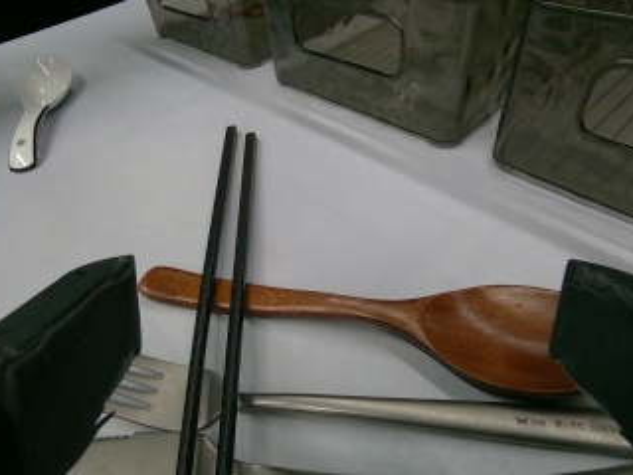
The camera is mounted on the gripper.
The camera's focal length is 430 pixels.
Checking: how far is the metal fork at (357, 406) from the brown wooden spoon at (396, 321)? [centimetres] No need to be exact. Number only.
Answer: 3
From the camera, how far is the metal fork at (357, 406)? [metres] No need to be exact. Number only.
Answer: 0.14
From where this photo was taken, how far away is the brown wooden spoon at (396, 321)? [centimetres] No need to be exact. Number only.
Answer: 15
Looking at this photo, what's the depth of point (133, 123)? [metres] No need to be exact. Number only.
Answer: 0.30
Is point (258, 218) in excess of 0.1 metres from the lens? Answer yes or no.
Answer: Yes.
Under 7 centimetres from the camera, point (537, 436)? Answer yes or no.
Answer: No.
